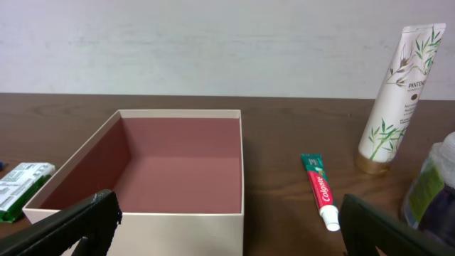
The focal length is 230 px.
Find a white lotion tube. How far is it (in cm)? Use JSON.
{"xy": [394, 92], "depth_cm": 28.8}
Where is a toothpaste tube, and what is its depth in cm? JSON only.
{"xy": [319, 191], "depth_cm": 30.2}
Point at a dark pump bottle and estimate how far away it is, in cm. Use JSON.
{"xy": [430, 188], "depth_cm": 23.3}
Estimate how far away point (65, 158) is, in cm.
39.5
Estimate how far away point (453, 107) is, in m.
0.550
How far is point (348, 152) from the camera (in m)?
0.404
